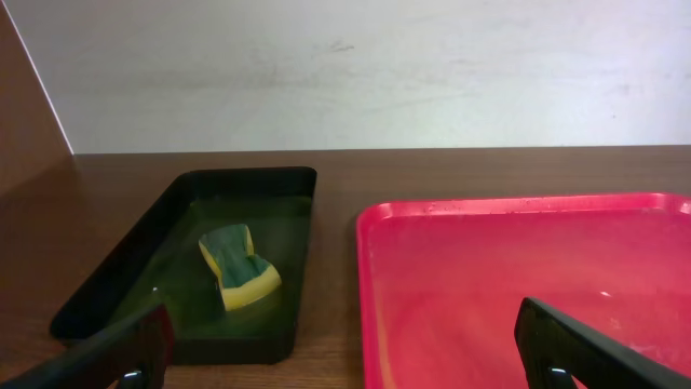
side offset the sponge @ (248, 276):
8.7 cm left.
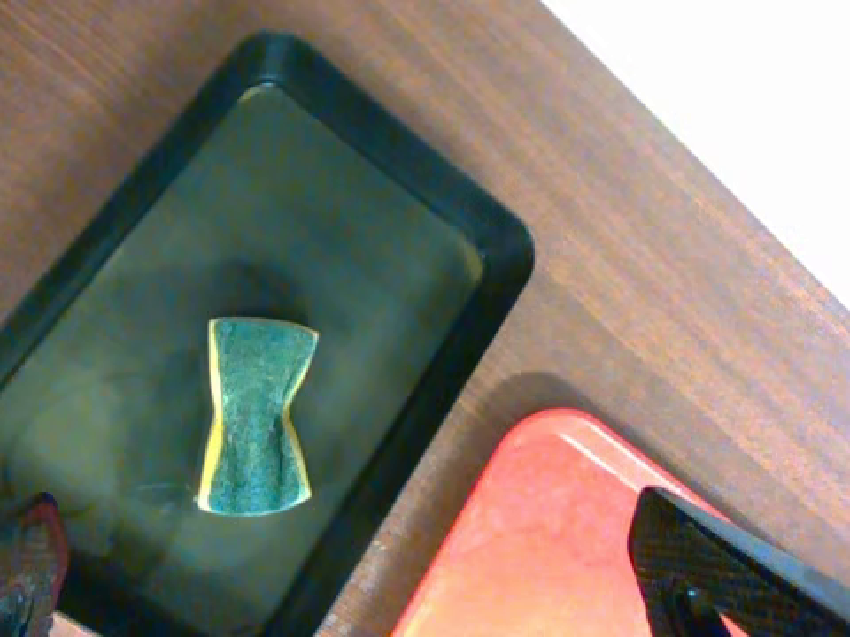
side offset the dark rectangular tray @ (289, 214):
3.4 cm left.
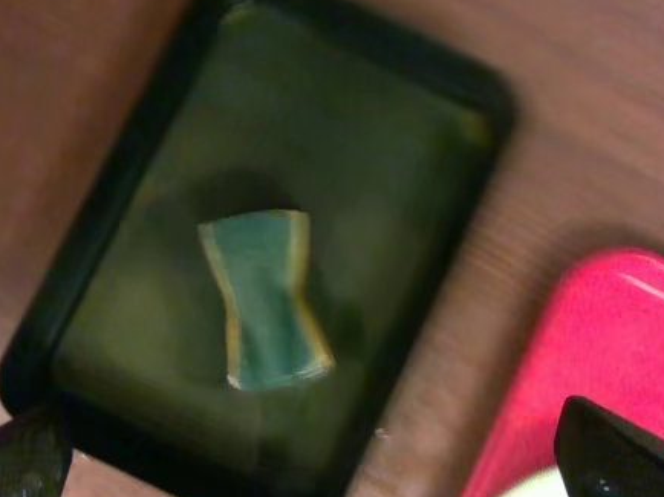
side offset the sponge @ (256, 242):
3.1 cm left.
